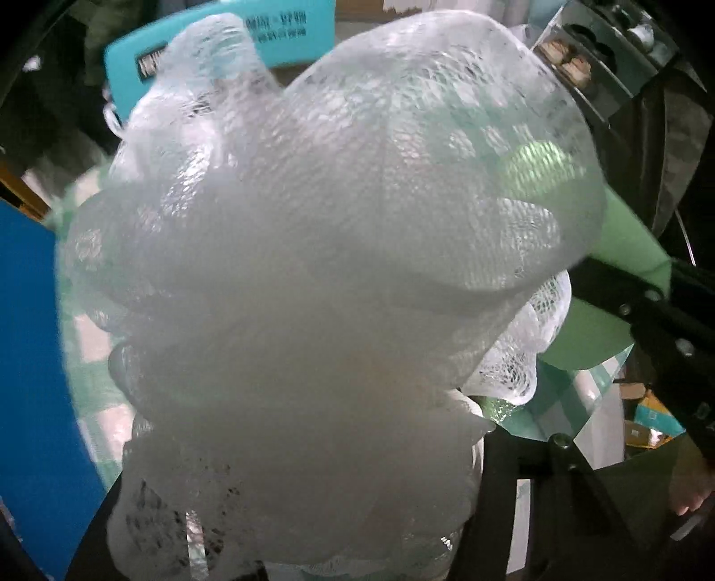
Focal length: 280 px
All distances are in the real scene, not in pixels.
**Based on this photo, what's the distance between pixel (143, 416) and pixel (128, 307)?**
1.8 inches

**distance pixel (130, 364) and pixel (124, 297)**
1.1 inches

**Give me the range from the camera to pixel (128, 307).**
3.4 inches

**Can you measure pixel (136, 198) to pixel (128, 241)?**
0.9 inches

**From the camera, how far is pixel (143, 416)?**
3.0 inches

